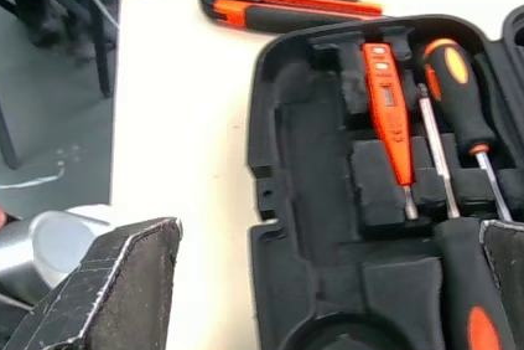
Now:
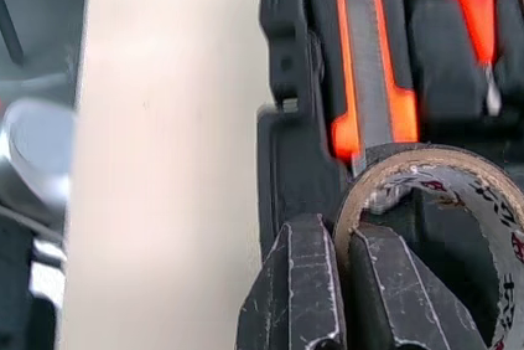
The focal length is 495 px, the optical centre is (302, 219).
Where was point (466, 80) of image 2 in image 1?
[391, 197]
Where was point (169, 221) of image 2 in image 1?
[183, 308]
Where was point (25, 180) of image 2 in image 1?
[46, 280]
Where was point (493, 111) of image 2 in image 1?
[412, 217]
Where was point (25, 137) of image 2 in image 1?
[47, 243]
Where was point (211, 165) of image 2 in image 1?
[213, 265]
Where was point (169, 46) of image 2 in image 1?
[177, 176]
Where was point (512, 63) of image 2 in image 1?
[421, 185]
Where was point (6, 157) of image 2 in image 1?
[32, 262]
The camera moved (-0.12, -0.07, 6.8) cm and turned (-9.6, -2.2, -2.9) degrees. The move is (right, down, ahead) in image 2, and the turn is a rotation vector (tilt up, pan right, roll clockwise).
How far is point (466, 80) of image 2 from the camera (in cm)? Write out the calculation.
Match in image 1: (391, 197)
Lens distortion: small
Without the rotation = (391, 197) rotated by (9.6, 2.2, 2.9) degrees = (416, 117)
Parallax in x = 416 − 466 = -50 px
Pixels from centre = 416 − 302 = 114 px
Depth = (focal length × move right − pixels from centre × move ahead) / parallax = (495 × (-0.12) − 114 × 6.8) / (-50) = (-59.4 − 775.2) / (-50) = -834.6 / (-50) = 16.7 cm
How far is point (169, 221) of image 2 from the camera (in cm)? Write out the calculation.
Match in image 1: (183, 308)
Lens distortion: small
Without the rotation = (183, 308) rotated by (9.6, 2.2, 2.9) degrees = (202, 218)
Parallax in x = 202 − 169 = 33 px
Pixels from centre = 202 − 302 = -100 px
Depth = (focal length × move right − pixels from centre × move ahead) / parallax = (495 × (-0.12) − (-100) × 6.8) / 33 = (-59.4 − (-680)) / 33 = 620.6 / 33 = 18.8 cm
